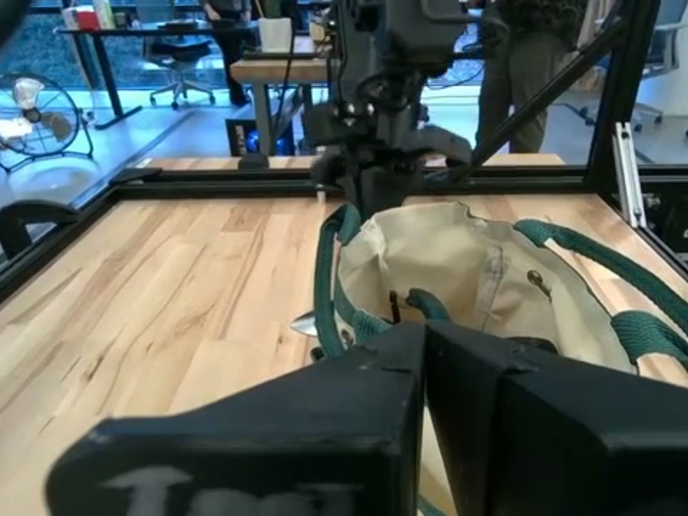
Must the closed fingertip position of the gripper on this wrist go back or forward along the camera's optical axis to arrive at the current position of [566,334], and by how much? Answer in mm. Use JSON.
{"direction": "forward", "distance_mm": 123}

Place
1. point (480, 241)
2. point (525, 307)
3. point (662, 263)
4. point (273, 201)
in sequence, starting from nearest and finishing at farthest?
point (525, 307) < point (480, 241) < point (662, 263) < point (273, 201)

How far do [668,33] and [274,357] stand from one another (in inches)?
160.34

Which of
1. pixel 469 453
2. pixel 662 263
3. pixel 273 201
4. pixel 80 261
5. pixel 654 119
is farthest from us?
pixel 654 119

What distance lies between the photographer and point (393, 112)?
1.287 feet

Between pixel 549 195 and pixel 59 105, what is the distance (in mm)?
3981

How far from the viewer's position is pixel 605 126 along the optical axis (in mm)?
625

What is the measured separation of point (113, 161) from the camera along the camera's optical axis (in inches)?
137.24

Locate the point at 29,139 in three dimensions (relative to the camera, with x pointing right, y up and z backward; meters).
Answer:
(-2.256, 0.851, -3.515)

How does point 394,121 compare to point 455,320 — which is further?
point 394,121

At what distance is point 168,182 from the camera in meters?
0.743

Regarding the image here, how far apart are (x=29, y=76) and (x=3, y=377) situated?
3952mm

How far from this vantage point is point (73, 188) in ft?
10.153

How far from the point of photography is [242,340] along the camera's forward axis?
43.1 centimetres

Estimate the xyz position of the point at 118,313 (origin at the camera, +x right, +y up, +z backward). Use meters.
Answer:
(-0.223, -0.055, -0.477)

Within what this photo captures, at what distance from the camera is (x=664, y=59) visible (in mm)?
3260

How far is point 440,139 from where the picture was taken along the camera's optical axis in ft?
1.332

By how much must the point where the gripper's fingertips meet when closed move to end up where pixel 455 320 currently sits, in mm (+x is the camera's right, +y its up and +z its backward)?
(59, -24, -212)

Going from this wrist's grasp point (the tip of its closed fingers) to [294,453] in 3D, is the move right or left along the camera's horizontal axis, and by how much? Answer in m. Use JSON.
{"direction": "left", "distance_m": 0.023}

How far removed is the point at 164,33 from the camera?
3.675 m

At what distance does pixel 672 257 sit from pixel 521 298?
1.165 ft

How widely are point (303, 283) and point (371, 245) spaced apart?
20.4 centimetres

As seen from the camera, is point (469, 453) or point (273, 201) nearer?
point (469, 453)

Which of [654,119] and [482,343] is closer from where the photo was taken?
[482,343]

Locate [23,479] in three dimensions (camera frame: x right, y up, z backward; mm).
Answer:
(-211, -147, -321)

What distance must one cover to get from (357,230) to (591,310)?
0.147 metres

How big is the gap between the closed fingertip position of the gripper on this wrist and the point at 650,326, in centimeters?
13.7
